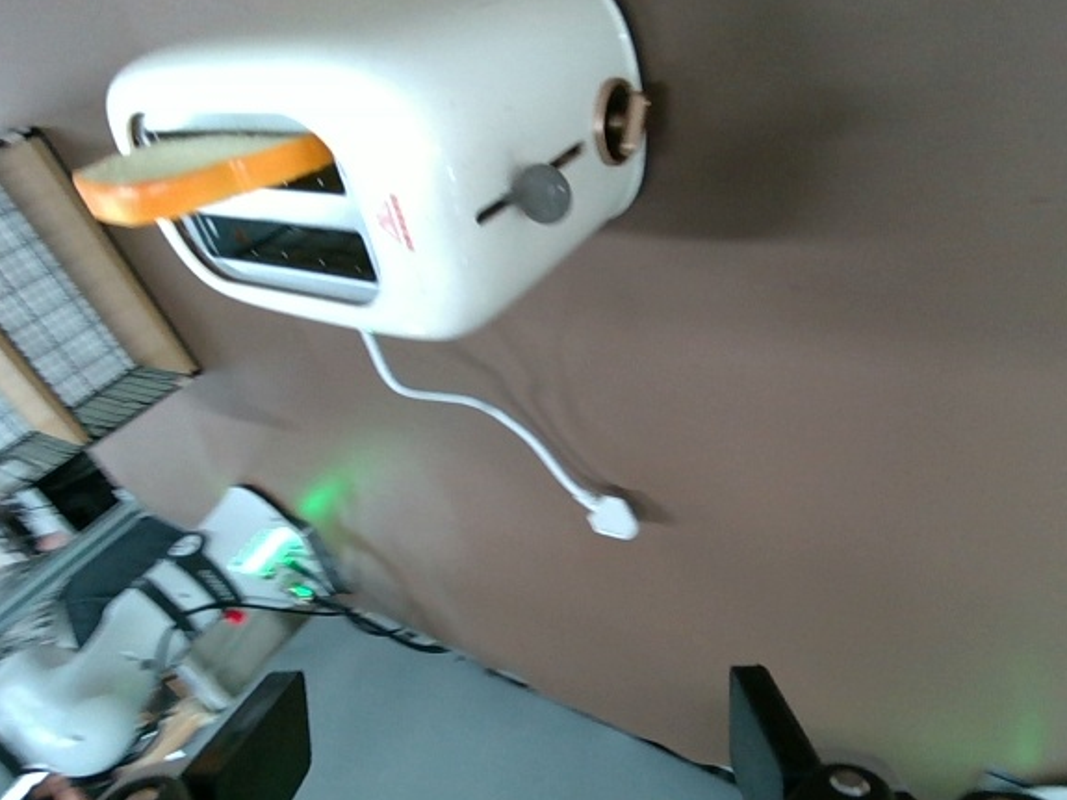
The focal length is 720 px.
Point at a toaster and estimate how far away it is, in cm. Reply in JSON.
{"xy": [474, 99], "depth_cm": 26.7}
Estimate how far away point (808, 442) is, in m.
0.454
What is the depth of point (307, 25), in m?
0.287
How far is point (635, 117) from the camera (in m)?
0.335
